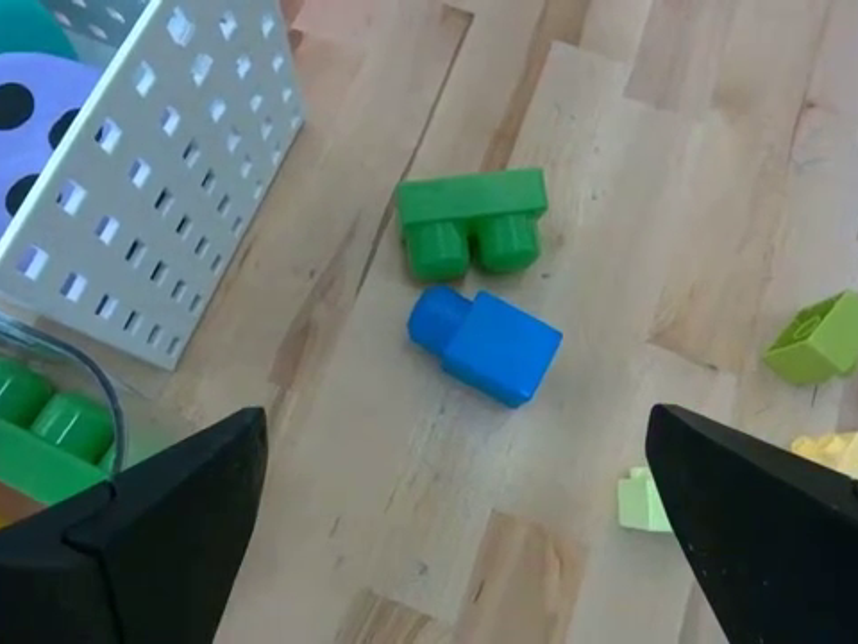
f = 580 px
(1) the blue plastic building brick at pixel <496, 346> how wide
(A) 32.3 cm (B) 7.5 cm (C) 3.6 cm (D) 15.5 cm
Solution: (C)
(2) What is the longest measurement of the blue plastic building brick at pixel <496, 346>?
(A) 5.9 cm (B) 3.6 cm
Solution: (A)
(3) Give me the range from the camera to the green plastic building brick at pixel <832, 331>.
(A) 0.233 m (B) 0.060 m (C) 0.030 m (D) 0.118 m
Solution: (A)
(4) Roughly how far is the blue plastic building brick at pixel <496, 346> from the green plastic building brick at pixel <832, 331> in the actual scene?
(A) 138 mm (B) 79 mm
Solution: (A)
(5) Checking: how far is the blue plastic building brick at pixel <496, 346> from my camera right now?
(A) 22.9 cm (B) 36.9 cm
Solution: (A)
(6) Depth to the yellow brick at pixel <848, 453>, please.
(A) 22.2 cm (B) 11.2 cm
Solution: (A)
